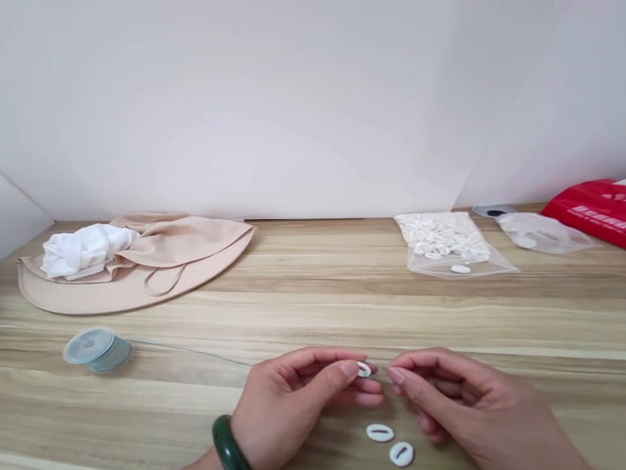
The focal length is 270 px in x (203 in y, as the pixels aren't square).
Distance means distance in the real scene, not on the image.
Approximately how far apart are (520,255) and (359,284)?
21.4 centimetres

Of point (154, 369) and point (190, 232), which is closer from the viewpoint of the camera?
point (154, 369)

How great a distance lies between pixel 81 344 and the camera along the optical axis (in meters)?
0.230

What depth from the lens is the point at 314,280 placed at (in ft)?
1.178

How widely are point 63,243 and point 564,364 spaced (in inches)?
23.98

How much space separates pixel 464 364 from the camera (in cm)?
19.6

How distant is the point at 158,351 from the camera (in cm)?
26.2

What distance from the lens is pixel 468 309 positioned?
32.2cm

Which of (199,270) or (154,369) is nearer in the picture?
(154,369)

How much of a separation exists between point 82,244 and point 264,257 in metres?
0.274

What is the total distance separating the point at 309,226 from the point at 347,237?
0.069 metres

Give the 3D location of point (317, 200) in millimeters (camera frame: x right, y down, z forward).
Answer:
(11, -202, 1264)

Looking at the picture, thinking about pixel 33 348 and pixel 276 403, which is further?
pixel 33 348

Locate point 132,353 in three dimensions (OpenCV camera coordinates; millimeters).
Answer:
(-201, 176, 261)

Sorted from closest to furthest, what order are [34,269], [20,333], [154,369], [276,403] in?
[276,403] < [154,369] < [20,333] < [34,269]

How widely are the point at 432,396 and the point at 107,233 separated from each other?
47.7 cm

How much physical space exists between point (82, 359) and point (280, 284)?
236 millimetres

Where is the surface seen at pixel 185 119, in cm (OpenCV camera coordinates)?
(-56.6, -67.4, 116.3)

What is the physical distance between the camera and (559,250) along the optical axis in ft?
1.292

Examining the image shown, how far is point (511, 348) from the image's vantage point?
0.279 metres

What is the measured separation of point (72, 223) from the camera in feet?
1.853

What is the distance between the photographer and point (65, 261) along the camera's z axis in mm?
338

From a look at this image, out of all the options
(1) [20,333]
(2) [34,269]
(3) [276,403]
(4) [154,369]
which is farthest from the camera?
(2) [34,269]
